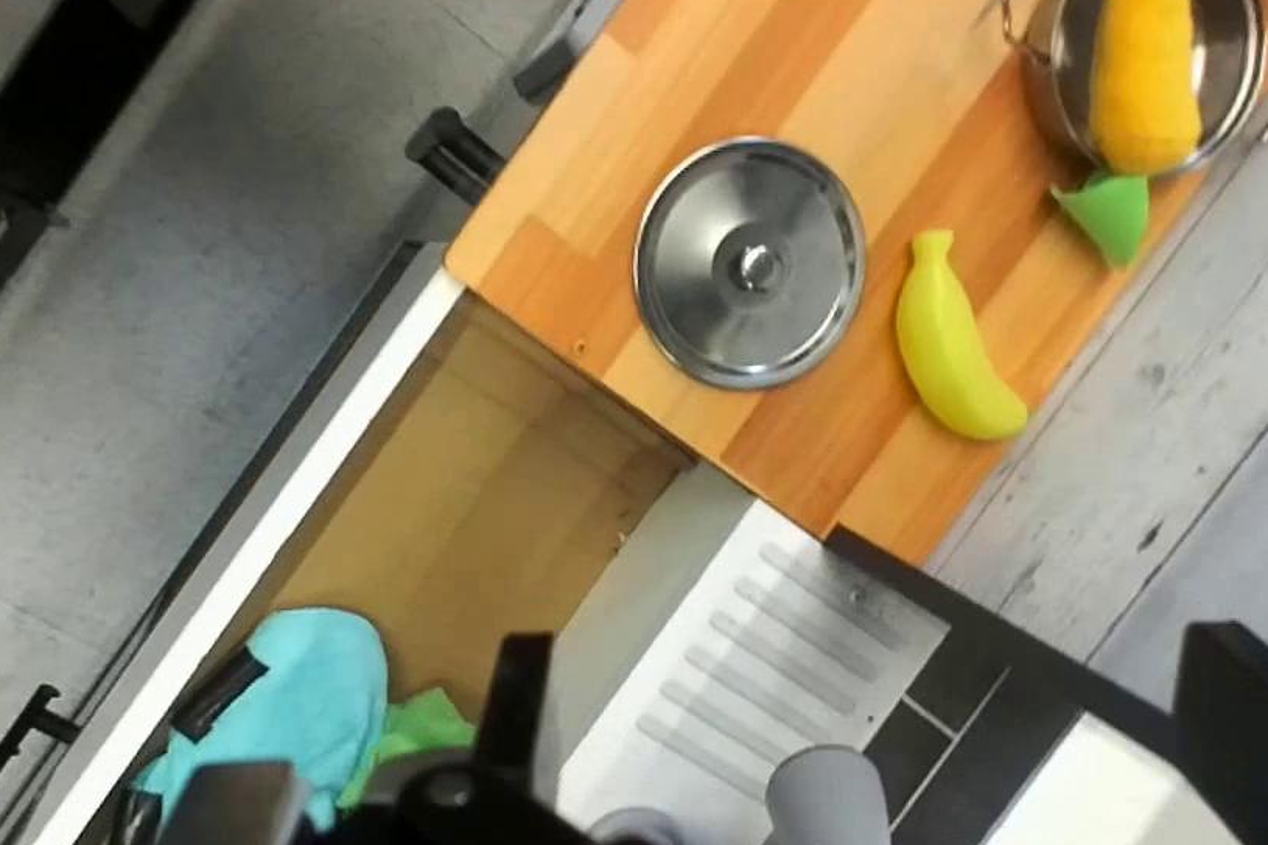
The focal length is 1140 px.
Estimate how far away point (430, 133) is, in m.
0.60
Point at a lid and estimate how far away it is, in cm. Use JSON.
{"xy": [750, 240], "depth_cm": 42.8}
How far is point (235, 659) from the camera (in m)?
0.52
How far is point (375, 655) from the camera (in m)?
0.53
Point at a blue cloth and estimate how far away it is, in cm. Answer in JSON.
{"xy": [308, 715], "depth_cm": 51.0}
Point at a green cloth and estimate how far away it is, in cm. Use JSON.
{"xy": [425, 725], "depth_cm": 51.5}
